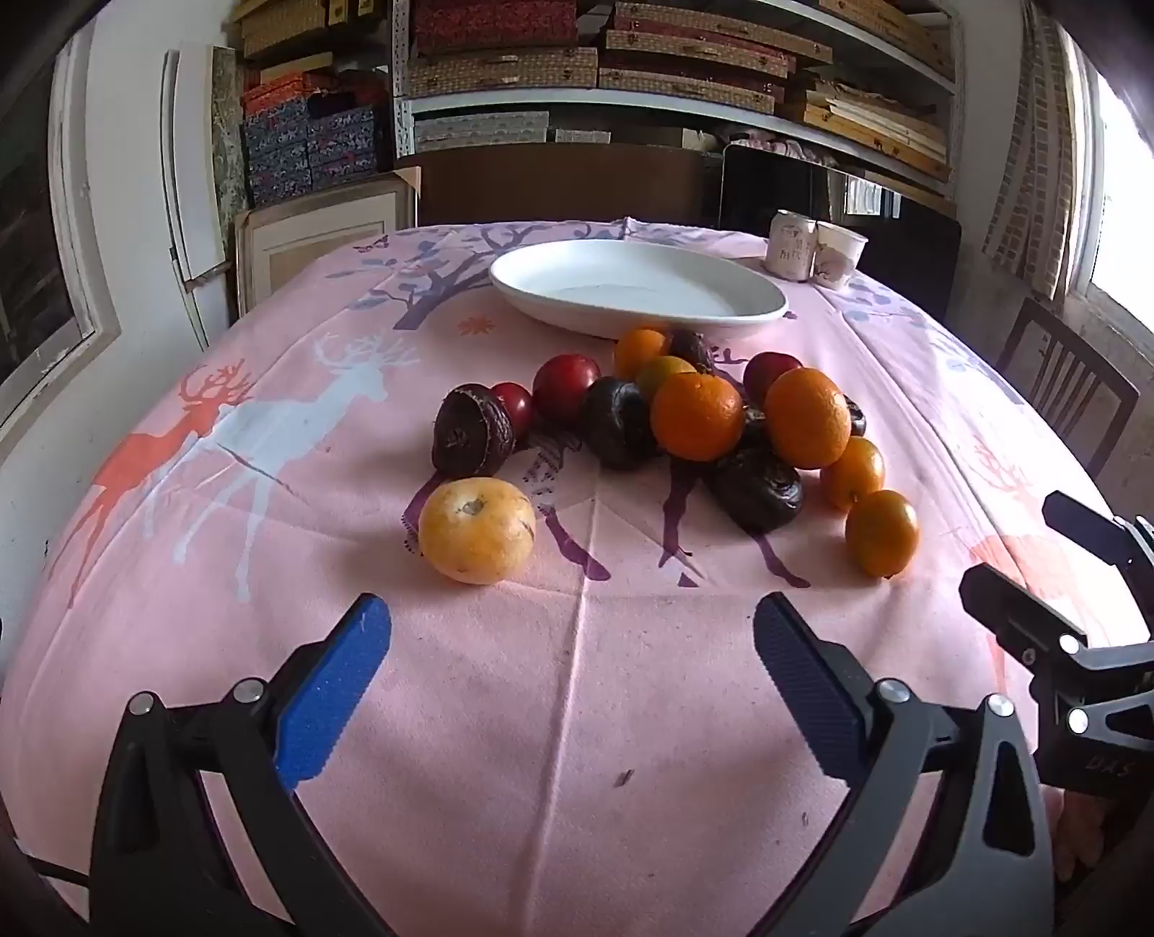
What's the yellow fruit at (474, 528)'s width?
Something like 0.042 m.
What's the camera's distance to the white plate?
The depth is 0.391 m.
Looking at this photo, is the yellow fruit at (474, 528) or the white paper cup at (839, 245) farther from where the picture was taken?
Looks like the white paper cup.
